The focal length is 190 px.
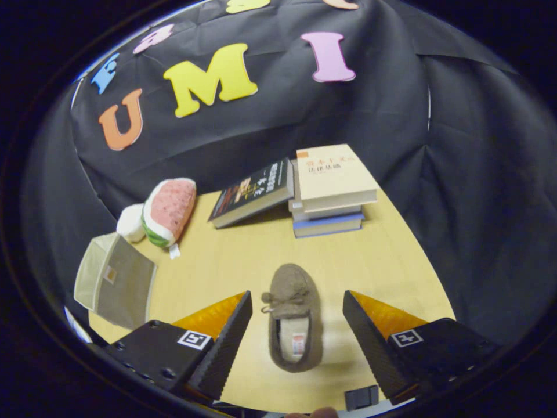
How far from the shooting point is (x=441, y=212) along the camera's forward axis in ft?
1.988

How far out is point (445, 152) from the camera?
1.631 feet

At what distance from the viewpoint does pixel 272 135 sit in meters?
0.678

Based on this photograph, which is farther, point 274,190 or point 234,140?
point 234,140

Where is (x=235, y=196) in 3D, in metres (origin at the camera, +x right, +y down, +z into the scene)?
(-0.126, -0.041, 0.532)

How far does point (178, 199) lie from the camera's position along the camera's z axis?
554mm

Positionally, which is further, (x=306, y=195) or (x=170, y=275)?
(x=170, y=275)

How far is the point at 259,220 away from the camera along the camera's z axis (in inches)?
20.67

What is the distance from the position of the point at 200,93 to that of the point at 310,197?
65.5 centimetres

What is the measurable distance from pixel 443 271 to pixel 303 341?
34.37 inches

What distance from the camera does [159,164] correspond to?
0.730m

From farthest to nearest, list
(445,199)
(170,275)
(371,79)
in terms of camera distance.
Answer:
(445,199) > (371,79) > (170,275)

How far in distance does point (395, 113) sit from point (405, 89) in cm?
15.1

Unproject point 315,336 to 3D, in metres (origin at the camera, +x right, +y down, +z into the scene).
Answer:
(0.053, 0.242, 0.235)

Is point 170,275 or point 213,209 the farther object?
point 213,209

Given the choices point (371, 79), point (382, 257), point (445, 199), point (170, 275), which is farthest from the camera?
point (445, 199)

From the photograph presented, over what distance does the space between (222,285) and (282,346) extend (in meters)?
0.216

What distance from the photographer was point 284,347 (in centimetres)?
19.9

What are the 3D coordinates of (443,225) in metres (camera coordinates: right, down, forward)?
(0.747, 0.085, 0.602)

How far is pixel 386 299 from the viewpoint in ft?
0.838

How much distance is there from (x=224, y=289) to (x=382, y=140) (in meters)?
0.837

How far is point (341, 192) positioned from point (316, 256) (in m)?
0.166

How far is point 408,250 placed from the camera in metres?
0.329
